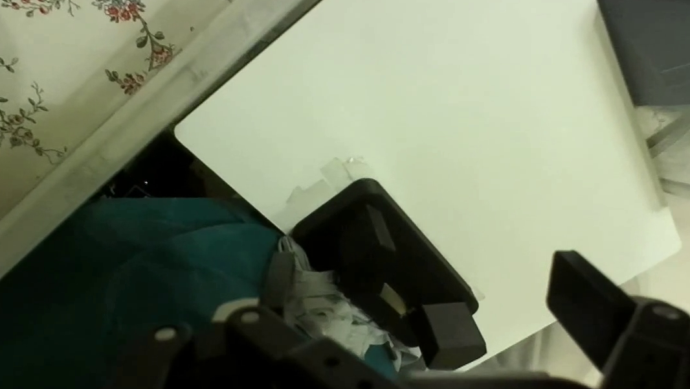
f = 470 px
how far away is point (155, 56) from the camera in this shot 0.348 m
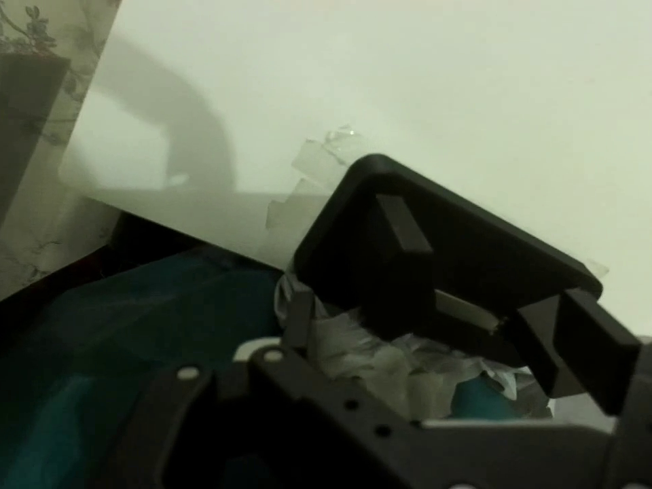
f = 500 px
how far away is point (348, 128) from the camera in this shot 0.178 m
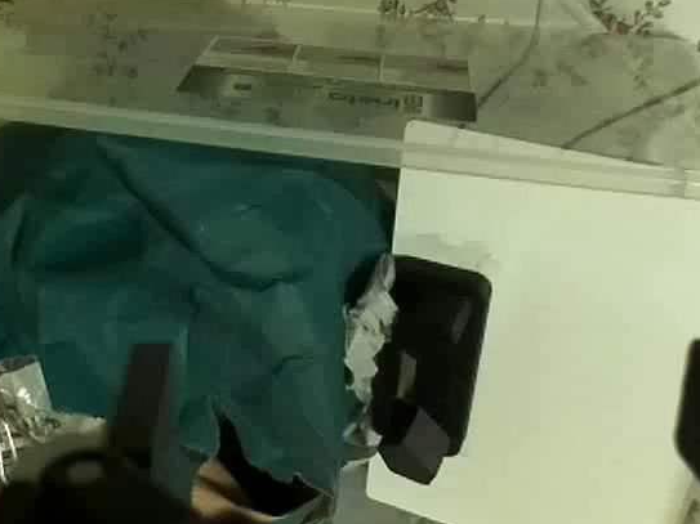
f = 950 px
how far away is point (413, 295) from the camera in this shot 0.555 m
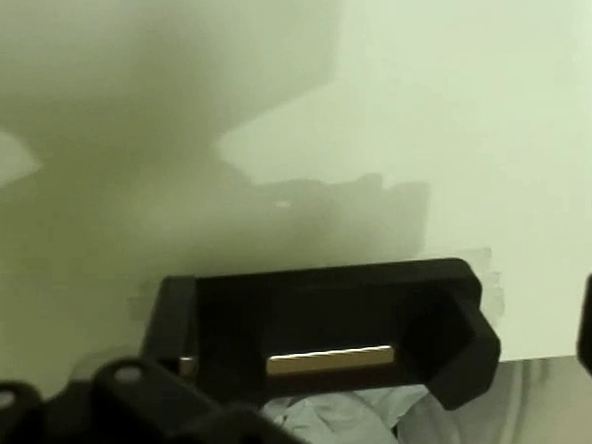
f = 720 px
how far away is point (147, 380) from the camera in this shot 0.113 m
